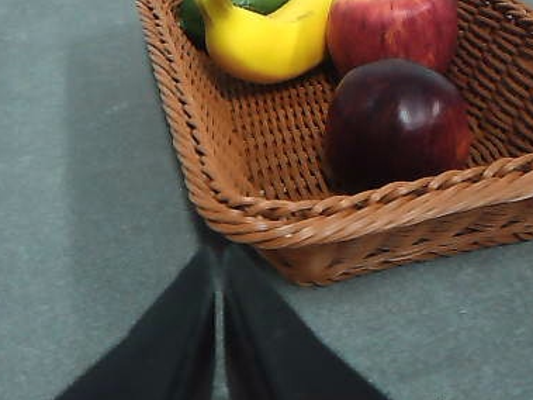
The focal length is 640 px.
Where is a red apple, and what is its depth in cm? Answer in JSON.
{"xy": [395, 4], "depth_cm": 32.6}
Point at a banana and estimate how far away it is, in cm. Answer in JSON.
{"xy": [276, 47], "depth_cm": 35.5}
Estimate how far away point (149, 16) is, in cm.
36.9
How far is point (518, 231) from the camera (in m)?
0.27
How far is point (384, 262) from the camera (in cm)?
25.9
